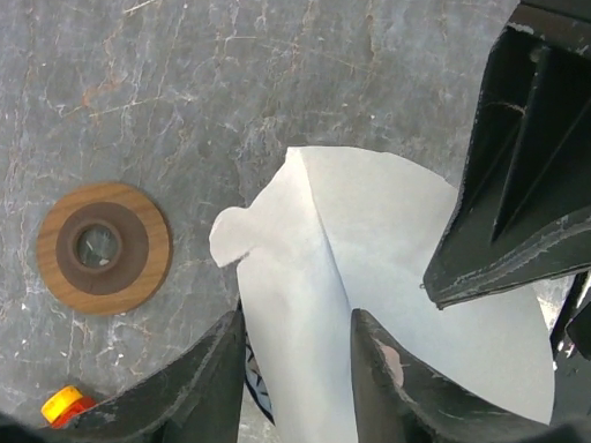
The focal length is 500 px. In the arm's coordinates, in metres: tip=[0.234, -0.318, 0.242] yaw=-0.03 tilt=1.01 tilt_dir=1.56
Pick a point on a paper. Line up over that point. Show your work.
Paper: pixel (333, 239)
Going straight down, the gripper lands at: (297, 321)
Gap right in the picture: about 0.012 m
Gap up in the picture: about 0.028 m
Picture right, in the arm's axes = (cos(yaw), sin(yaw)) = (cos(-0.03), sin(-0.03)) = (1.000, -0.030)
Picture up, in the arm's axes = (-sin(yaw), cos(yaw)) = (0.030, 1.000)
Move = gap right * picture right + gap up * picture up = 0.012 * (1.000, -0.030) + 0.028 * (0.030, 1.000) = (0.013, 0.028) m
Target = tip + move = (0.234, -0.318) + (0.013, 0.028) = (0.247, -0.290) m
Distance to move = sqrt(0.013^2 + 0.028^2) = 0.031 m
Lined up already (within 0.02 m)? 0.031 >= 0.02, so no
